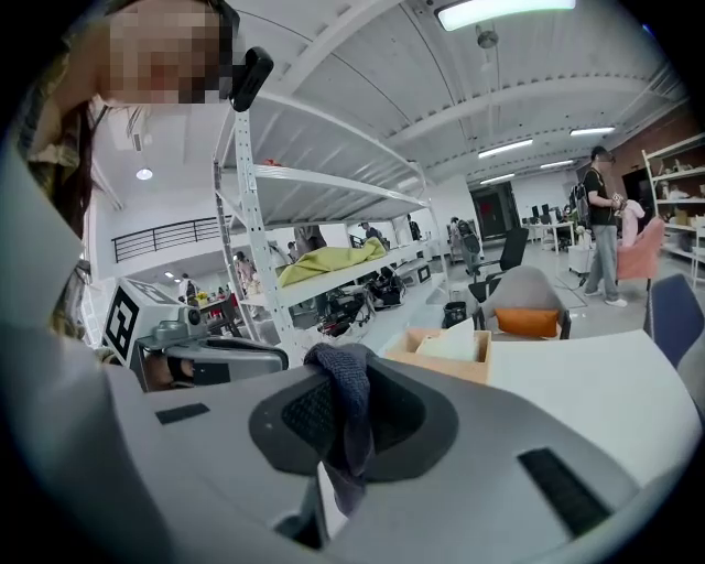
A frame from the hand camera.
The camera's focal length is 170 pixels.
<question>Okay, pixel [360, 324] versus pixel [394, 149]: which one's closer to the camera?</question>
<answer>pixel [360, 324]</answer>
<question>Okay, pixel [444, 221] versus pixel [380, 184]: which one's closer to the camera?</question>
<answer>pixel [380, 184]</answer>
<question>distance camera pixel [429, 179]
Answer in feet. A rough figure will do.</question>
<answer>around 14 ft</answer>
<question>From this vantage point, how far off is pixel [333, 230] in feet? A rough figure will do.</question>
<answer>around 14 ft</answer>
